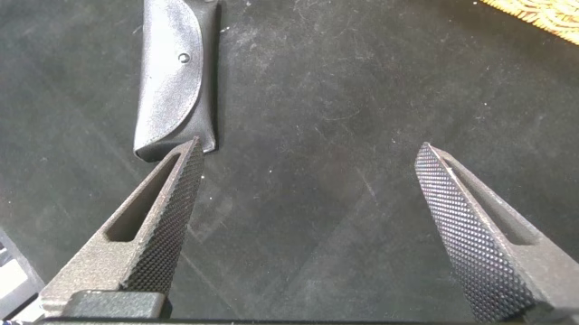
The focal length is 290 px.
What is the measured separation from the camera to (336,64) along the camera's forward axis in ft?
0.867

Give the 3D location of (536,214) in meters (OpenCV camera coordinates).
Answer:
(0.180, 0.035, 0.210)

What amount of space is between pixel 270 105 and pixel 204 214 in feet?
0.384

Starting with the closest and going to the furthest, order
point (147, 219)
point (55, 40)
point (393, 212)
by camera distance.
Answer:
point (147, 219) → point (393, 212) → point (55, 40)

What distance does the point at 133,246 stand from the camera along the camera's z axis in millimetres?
80

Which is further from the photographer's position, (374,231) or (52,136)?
(52,136)

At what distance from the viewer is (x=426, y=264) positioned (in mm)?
220

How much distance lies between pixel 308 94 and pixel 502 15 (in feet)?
0.560

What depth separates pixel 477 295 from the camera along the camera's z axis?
83mm

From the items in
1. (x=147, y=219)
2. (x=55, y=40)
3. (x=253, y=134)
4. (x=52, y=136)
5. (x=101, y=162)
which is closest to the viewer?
(x=147, y=219)

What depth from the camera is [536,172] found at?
21.5 centimetres

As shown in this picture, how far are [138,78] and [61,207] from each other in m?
0.159

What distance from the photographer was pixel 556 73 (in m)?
0.223

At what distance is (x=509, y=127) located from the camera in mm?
224

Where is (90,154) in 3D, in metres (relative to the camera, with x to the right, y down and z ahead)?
(-0.210, -0.012, 0.309)

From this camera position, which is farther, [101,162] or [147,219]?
[101,162]

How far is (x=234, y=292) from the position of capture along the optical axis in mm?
249

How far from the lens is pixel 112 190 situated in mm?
295

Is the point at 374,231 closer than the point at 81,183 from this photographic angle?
Yes

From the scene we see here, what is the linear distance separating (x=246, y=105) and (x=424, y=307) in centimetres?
22.3

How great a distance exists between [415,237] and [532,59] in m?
0.168

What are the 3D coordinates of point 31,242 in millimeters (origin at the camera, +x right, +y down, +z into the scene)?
(-272, 82, 309)

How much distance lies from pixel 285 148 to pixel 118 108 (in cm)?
19.0
